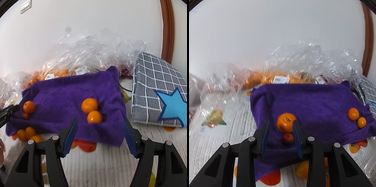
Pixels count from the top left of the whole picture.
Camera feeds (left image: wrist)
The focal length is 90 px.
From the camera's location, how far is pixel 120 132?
0.447 feet

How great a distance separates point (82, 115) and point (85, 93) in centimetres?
8.8

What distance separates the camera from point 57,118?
0.216m

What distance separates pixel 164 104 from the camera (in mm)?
179

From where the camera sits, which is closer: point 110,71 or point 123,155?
point 123,155

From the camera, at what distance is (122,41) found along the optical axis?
9.83 inches

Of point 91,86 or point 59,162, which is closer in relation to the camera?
point 59,162

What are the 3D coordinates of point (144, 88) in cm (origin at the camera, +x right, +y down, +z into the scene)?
(15.2, -1.8, 23.3)

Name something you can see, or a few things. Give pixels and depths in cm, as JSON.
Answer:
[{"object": "blue star", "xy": [167, 95], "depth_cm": 19.9}]

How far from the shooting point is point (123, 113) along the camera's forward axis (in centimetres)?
16.8

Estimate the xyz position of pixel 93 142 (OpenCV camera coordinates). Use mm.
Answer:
(0, 98, 160)

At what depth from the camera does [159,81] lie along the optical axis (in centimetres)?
24.0

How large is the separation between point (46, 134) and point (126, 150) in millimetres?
186

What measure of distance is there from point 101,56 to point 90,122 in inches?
10.85

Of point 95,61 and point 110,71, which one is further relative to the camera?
point 95,61

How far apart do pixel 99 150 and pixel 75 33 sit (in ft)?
1.565

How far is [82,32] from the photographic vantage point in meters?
0.363

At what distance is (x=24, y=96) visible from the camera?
268 mm
